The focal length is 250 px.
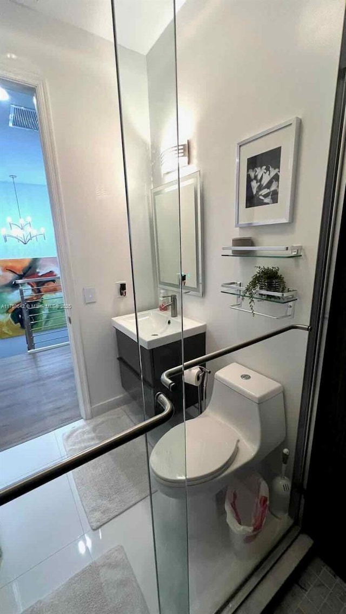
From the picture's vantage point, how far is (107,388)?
2.22 meters

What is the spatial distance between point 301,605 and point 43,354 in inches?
137

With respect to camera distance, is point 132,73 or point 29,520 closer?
point 132,73

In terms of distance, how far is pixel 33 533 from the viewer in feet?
4.45

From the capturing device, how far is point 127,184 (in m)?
0.96

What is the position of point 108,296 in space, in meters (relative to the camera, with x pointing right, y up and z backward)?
(-0.53, 0.09, -2.09)

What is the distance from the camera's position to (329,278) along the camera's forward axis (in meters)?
1.04

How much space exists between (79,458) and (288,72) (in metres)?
1.60

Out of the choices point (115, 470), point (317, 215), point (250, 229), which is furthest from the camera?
point (115, 470)

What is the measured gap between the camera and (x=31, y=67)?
1519 mm

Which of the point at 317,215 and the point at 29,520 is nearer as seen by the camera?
the point at 317,215

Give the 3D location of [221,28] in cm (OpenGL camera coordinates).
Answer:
(25, 145, -132)

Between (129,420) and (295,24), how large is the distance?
2.54 m

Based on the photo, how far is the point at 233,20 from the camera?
1.26 metres

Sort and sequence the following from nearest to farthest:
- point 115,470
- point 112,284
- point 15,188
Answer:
point 115,470
point 112,284
point 15,188

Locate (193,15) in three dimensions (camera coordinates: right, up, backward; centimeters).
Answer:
(12, 166, -144)

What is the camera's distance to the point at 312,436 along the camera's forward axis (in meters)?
1.21

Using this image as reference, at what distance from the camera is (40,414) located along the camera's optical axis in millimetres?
2301

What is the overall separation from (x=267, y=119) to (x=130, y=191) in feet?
2.48

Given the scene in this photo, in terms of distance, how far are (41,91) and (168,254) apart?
4.54 ft

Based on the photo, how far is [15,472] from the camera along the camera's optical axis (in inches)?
67.7

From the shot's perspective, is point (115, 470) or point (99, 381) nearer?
point (115, 470)

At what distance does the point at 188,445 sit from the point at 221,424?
0.23 meters
